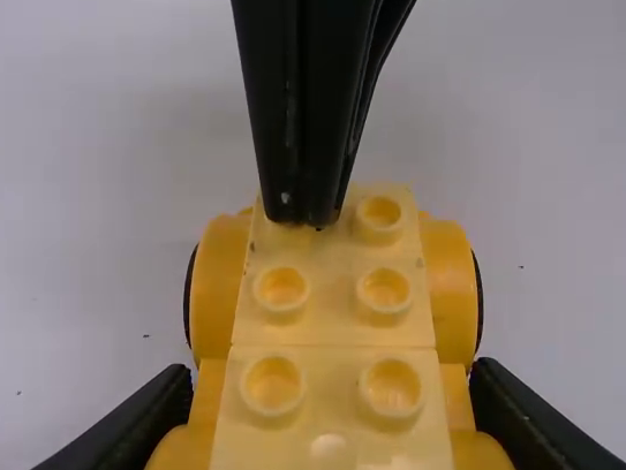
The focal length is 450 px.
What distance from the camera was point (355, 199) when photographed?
0.087 metres

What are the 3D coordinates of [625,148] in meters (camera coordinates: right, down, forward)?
(0.115, -0.032, 0.159)

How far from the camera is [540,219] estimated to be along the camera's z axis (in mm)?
138

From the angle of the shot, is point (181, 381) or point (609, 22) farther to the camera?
point (609, 22)

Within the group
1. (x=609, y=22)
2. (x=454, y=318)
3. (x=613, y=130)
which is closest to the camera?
(x=454, y=318)

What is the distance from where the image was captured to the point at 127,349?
0.113 meters

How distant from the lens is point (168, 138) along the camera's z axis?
6.42 inches

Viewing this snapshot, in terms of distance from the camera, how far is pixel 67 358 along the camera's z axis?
0.366 ft

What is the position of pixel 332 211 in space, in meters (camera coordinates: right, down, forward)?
(0.003, -0.004, 0.077)

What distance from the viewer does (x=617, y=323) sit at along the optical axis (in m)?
0.116

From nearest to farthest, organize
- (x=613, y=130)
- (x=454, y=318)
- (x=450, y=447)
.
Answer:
(x=450, y=447) < (x=454, y=318) < (x=613, y=130)

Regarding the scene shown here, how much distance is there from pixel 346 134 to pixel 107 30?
0.650 feet

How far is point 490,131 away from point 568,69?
6.4cm

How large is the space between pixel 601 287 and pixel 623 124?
8.3 centimetres

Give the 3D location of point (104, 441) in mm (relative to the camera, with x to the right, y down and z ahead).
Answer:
(-29, 29, 64)

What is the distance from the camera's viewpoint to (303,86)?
0.062 m

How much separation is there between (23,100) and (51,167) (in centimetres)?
4.7

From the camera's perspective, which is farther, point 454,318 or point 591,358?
point 591,358

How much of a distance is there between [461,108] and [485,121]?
0.036 ft

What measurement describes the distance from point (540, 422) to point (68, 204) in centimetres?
14.0

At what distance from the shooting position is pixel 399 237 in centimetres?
8.3

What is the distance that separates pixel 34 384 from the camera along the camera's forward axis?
108mm
